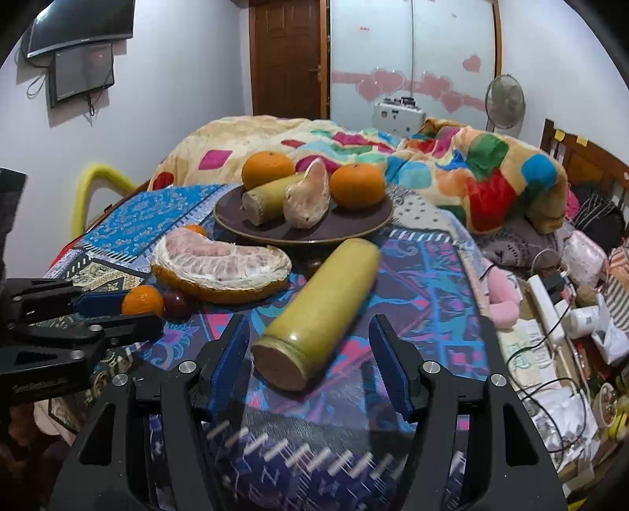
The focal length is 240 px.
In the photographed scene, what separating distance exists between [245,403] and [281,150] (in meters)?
0.60

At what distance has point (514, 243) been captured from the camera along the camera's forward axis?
439 mm

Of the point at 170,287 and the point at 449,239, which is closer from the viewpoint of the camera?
the point at 170,287

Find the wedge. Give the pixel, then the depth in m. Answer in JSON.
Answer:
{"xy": [220, 267], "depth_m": 0.157}

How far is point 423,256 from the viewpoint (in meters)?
0.20

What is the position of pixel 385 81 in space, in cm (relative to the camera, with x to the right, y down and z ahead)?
(62.8, -145.2, 150.4)

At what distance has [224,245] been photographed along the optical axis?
0.18m

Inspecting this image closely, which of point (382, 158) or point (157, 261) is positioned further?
point (382, 158)

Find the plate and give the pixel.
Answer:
[354,226]

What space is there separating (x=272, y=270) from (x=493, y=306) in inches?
15.98

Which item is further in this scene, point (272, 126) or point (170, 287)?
point (272, 126)

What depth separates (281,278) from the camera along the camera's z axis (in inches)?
6.60

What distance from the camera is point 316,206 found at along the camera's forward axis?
9.04 inches

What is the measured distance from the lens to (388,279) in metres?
0.18

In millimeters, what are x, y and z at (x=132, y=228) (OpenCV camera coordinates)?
(-242, -44, 271)

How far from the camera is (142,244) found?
23.6 cm

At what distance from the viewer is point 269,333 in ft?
0.36

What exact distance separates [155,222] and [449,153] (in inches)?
32.14

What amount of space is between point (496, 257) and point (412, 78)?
1.78m

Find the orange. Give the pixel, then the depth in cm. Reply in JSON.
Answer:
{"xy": [142, 301], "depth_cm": 13.2}
